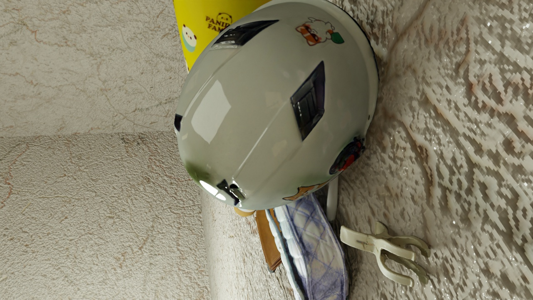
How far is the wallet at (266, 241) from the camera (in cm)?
77.3
